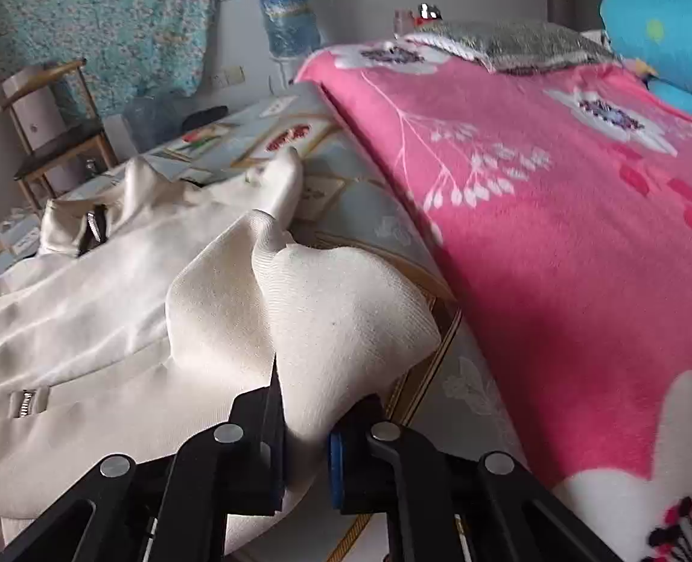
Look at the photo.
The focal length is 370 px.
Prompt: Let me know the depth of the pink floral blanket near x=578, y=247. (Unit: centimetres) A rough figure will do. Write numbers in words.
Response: Twenty-two centimetres

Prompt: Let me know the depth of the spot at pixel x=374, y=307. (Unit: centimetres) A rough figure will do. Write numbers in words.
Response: Eleven centimetres

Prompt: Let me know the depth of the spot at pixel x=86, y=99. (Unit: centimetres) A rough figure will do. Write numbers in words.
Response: One hundred fourteen centimetres

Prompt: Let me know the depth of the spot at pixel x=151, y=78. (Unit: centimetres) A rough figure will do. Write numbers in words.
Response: One hundred forty-six centimetres

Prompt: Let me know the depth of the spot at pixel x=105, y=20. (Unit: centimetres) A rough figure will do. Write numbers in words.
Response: One hundred seventeen centimetres

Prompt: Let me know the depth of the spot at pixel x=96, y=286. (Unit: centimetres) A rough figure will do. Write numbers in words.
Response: Twenty-seven centimetres

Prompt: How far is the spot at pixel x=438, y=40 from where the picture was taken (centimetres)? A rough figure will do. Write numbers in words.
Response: Sixty-one centimetres

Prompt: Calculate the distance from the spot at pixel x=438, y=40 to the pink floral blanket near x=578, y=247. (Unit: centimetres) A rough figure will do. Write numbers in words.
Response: Sixty centimetres

